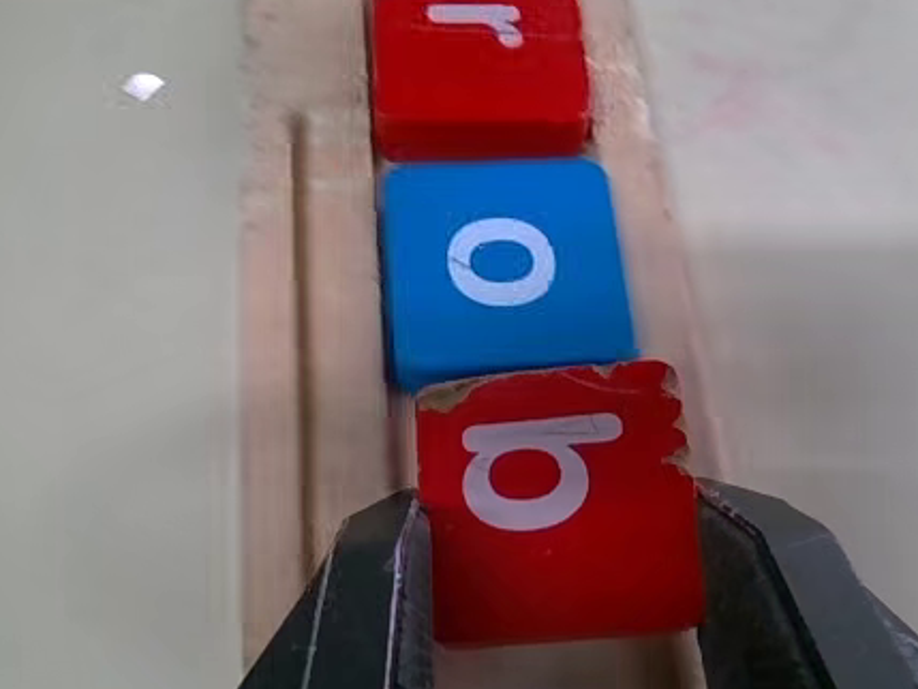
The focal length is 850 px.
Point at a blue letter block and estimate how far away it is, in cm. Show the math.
Location: (506, 281)
Edge pixels: (385, 281), (616, 248)
Apparent size = sqrt((616 - 385)**2 + (281 - 248)**2) = 233 px
Physical size ~ 3.0 cm
Depth = focal length * physical size / apparent size = 850 * 3.0 / 233 = 10.9 cm
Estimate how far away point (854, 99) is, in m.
0.133
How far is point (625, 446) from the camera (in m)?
0.094
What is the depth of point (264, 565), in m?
0.104
